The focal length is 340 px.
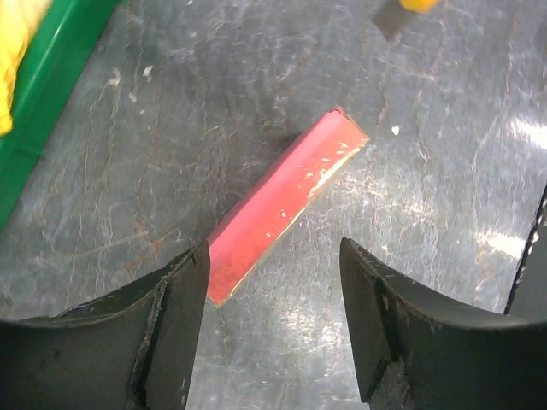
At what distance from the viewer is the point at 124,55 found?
0.252 meters

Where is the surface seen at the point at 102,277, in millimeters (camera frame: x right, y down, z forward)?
(-131, 53, 247)

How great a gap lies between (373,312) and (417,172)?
8.33 inches

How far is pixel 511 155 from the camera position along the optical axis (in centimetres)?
29.3

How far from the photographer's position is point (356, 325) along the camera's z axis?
0.119 meters

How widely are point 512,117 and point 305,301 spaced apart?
0.798ft

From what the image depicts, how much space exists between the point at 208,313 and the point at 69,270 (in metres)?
0.107

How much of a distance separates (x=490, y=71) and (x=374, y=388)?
0.996ft

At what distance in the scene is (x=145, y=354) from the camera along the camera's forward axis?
0.075 meters

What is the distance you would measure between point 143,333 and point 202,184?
0.628 feet

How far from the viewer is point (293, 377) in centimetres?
26.5

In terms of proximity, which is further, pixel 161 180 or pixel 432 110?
pixel 432 110

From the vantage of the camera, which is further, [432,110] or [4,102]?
[432,110]

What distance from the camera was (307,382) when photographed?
0.875ft

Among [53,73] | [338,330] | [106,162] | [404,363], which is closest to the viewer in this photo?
[404,363]

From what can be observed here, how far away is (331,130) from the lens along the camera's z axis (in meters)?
0.186

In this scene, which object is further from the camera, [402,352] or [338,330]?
[338,330]

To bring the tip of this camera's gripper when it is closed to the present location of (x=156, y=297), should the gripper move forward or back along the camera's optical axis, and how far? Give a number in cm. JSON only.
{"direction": "back", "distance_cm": 6.3}

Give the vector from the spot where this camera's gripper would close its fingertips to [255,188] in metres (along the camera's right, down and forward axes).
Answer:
(-0.011, -0.030, 0.045)

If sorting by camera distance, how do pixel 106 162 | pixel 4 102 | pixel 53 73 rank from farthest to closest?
pixel 106 162 > pixel 53 73 > pixel 4 102

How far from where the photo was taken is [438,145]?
0.932 ft

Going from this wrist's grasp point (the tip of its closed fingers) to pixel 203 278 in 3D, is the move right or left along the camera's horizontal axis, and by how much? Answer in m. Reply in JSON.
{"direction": "left", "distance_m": 0.028}

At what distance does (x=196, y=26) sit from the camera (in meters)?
0.259

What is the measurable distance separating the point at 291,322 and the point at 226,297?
4.10 inches

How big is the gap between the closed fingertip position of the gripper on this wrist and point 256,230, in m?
0.034

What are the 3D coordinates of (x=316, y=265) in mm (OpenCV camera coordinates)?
(30, 48, 269)

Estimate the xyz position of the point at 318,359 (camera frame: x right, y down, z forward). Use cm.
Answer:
(3.2, 12.3, 26.8)
